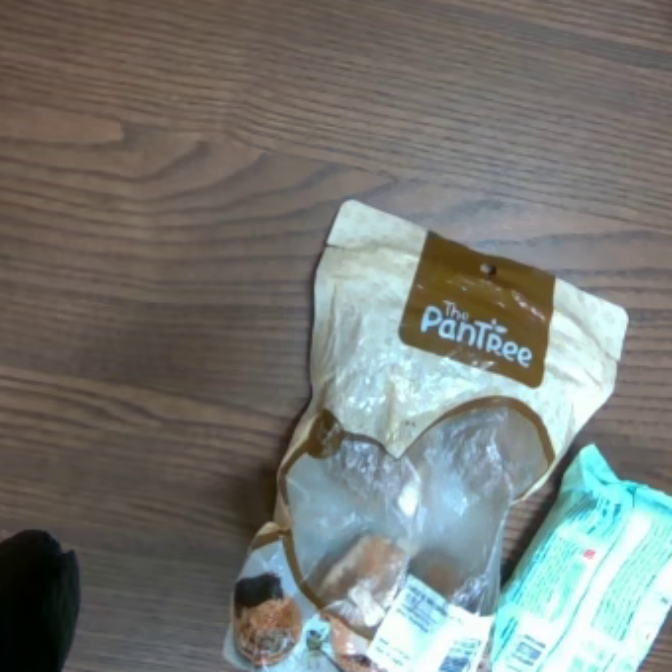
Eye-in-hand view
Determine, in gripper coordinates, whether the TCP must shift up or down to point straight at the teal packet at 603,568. Down
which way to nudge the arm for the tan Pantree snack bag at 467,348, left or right Right
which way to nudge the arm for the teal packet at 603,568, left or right Right
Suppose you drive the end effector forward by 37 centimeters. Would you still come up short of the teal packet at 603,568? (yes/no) No
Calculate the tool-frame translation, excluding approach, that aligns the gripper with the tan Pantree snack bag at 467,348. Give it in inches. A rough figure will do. Right: 2 inches, down: 2 inches
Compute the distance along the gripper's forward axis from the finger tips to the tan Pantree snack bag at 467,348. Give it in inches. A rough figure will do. 7 inches
